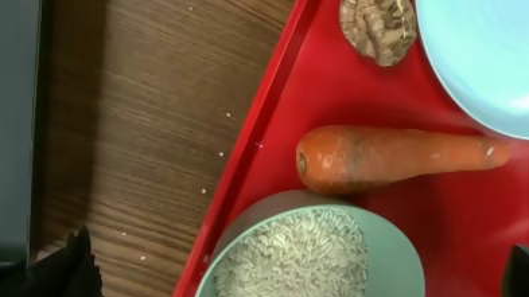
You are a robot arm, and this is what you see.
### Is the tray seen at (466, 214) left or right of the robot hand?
right

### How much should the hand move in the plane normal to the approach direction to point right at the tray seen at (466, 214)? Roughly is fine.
right: 11 cm and down: 11 cm

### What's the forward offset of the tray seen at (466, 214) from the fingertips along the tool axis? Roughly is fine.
15 cm

